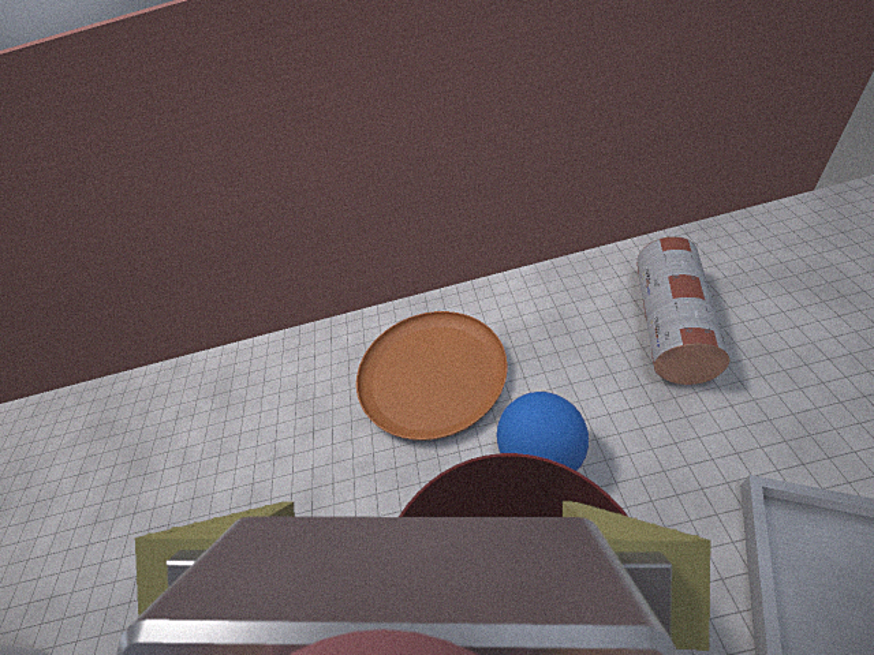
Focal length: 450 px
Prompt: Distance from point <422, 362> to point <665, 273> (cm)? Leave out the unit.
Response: 23.3

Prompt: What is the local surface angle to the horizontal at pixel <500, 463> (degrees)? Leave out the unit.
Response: 88

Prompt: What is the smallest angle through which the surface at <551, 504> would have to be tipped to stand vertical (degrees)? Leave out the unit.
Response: 10

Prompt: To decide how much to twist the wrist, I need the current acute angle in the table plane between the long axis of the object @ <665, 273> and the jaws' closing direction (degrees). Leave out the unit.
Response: 81

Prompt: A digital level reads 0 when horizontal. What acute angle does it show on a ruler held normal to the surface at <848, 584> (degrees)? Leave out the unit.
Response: 90

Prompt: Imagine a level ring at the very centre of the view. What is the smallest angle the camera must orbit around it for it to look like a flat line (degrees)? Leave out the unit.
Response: 48

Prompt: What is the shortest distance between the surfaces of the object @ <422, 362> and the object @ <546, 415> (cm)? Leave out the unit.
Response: 2.5

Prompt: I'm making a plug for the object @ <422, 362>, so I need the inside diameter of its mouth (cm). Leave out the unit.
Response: 14.1

